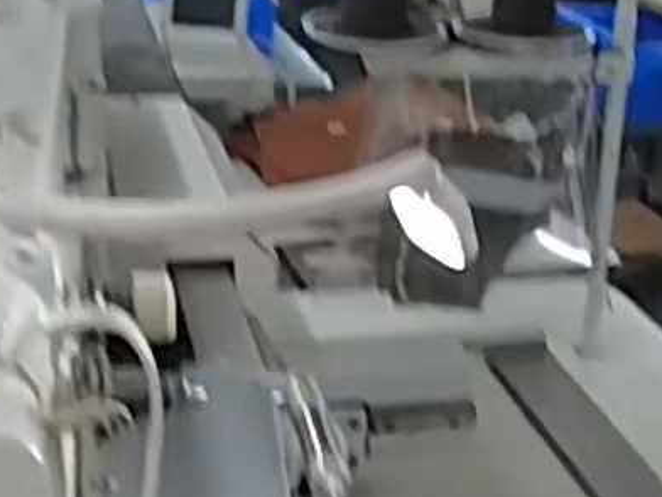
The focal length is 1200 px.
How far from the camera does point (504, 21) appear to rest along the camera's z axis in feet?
3.44

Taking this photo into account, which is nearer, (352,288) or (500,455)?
(500,455)

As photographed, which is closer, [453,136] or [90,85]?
[90,85]

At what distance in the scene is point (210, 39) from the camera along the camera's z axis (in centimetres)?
213.0

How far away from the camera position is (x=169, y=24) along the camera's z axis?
213.9 cm

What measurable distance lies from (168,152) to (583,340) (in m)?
0.44

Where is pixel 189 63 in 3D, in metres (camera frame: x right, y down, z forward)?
(-0.246, -0.323, 2.116)

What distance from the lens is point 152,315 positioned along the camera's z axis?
1.212 feet

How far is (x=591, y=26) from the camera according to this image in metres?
1.04

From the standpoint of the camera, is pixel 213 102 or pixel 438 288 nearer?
pixel 438 288

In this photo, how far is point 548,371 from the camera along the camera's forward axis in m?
0.89

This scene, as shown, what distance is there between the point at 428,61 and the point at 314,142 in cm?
101.8

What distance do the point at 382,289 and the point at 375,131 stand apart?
0.493ft

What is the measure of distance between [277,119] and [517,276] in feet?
3.60

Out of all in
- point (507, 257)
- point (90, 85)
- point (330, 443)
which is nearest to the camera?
point (330, 443)

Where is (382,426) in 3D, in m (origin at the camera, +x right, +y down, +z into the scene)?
(0.030, 0.102, 0.685)

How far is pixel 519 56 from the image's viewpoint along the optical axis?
3.483 feet

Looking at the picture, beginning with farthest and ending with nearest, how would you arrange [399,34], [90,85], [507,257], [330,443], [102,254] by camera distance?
[507,257], [399,34], [102,254], [90,85], [330,443]

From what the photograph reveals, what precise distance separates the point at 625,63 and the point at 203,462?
64.9cm

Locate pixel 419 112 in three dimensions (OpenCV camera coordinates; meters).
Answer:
(0.081, -0.125, 1.102)

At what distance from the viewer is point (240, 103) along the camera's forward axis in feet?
6.98

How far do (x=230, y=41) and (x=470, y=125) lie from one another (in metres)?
1.13

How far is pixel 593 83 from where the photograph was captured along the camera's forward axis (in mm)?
1063
